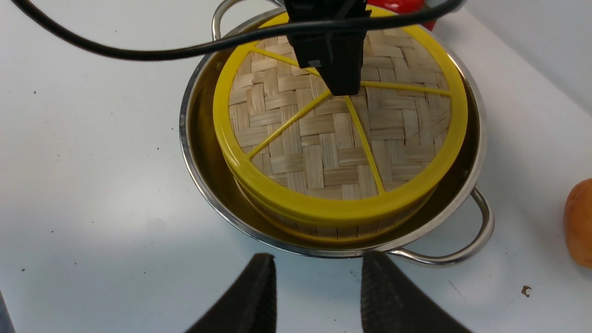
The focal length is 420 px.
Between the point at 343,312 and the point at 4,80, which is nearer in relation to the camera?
the point at 343,312

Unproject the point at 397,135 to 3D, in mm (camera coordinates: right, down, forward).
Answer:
(78, -33, 354)

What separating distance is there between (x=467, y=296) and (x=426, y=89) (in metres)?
0.19

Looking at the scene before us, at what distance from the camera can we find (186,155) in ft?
1.22

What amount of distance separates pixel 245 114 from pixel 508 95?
1.053ft

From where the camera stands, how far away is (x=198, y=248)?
16.18 inches

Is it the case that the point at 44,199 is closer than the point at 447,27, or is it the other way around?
the point at 44,199

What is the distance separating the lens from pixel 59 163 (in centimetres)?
45.6

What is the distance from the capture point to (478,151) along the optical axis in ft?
1.22

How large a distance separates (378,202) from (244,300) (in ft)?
0.84

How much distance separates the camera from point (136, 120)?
1.579 ft

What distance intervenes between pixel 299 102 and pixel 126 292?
23.7cm

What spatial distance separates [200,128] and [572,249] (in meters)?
0.36

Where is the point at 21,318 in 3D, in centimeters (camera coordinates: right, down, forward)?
(-25.8, 13.2, 38.2)

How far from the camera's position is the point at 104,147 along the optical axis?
46.5 cm

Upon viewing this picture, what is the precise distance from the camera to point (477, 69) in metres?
0.52

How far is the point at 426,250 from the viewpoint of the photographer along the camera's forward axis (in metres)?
0.41

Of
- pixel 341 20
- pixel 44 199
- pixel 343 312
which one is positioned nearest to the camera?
pixel 341 20

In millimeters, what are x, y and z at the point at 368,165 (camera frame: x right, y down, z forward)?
(52, -7, 344)

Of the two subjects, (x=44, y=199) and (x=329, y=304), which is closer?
(x=329, y=304)

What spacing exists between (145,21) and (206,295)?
1.224ft

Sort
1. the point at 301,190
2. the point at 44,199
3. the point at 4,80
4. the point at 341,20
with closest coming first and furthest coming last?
1. the point at 341,20
2. the point at 301,190
3. the point at 44,199
4. the point at 4,80

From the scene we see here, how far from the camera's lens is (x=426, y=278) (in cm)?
39.6
